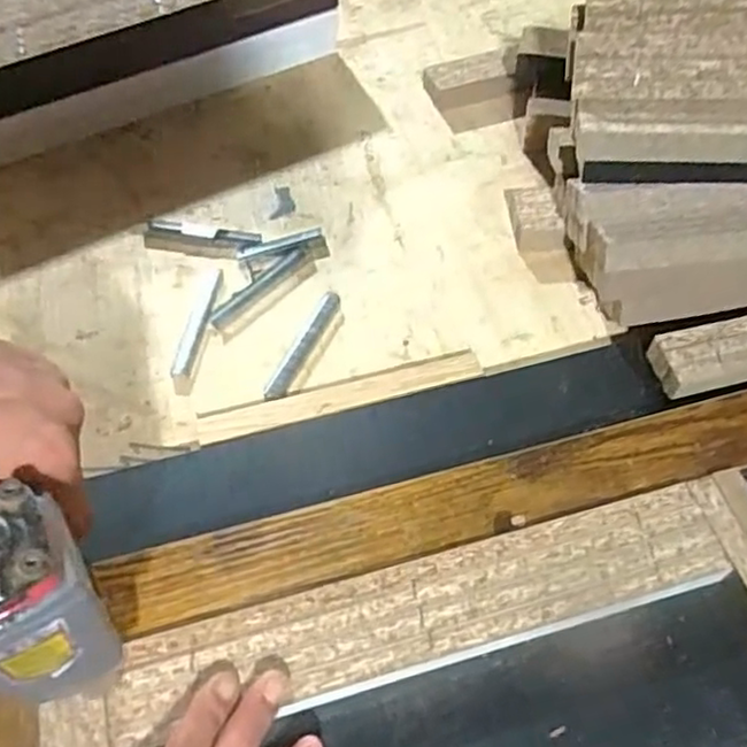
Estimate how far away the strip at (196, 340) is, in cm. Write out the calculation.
Edges: (212, 271), (177, 394)
True span ~ 8.6 cm
Span in pixels = sqrt((212 - 177)**2 + (394 - 271)**2) = 128 px
Focal length ~ 770 px
Depth = focal length * true span / span in pixels = 770 * 8.6 / 128 = 51.7 cm
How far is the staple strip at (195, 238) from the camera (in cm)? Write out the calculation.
Edges: (146, 225), (261, 243)
True span ~ 8.6 cm
Span in pixels = sqrt((261 - 146)**2 + (243 - 225)**2) = 116 px
Depth = focal length * true span / span in pixels = 770 * 8.6 / 116 = 57.1 cm
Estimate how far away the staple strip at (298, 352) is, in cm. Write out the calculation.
Edges: (338, 295), (269, 400)
True span ~ 8.5 cm
Span in pixels = sqrt((338 - 269)**2 + (400 - 295)**2) = 126 px
Depth = focal length * true span / span in pixels = 770 * 8.5 / 126 = 51.9 cm
